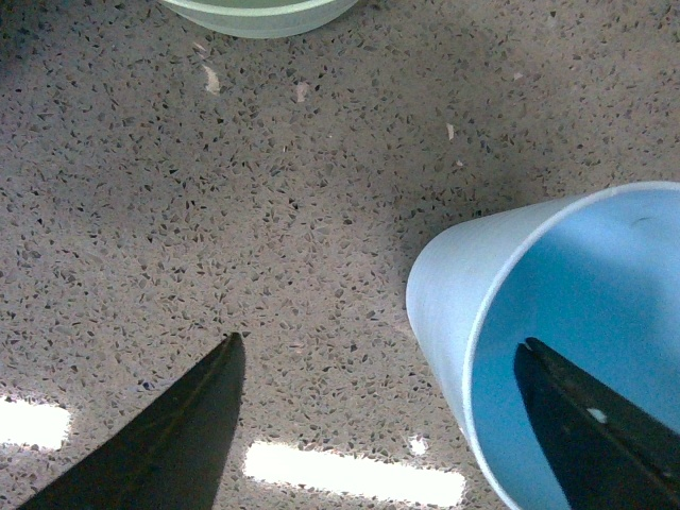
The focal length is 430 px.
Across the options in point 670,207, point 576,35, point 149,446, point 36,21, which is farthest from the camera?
point 576,35

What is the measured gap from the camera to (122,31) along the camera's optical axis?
0.485ft

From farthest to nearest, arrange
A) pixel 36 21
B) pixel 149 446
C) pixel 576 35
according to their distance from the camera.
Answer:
pixel 576 35, pixel 36 21, pixel 149 446

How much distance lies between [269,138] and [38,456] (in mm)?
147

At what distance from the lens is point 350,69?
0.157 meters

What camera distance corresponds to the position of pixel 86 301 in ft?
0.507

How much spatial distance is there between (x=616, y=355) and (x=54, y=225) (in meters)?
0.192

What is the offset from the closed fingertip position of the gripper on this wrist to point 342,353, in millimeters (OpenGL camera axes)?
(-8, -15, -65)

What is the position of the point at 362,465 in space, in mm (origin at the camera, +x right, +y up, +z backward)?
(9, -84, -172)

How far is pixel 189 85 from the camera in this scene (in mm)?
152

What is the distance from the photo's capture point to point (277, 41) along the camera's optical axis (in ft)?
0.505

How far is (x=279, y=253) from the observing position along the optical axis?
16.1 cm

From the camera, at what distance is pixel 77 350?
0.156 m

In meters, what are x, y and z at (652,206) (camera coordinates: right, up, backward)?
(0.070, 0.012, -0.093)

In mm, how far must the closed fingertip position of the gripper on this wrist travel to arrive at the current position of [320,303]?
65

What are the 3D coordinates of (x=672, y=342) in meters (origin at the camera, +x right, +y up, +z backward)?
(0.088, -0.022, -0.111)

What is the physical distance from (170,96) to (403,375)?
0.137 m

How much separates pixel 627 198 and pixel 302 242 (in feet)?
0.343

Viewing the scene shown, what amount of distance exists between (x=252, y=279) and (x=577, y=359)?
0.117 m

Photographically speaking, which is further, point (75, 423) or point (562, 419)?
point (75, 423)

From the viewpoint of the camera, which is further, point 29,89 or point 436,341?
point 29,89

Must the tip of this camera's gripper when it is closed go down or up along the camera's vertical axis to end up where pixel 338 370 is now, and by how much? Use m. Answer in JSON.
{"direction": "down", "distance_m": 0.022}

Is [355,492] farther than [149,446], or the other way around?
[355,492]

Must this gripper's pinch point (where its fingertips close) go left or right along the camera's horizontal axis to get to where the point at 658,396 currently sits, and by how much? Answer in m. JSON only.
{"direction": "right", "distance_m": 0.075}

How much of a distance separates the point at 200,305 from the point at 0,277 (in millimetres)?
71

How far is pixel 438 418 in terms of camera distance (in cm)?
17.4

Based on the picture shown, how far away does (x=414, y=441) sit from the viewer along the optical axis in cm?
17.4
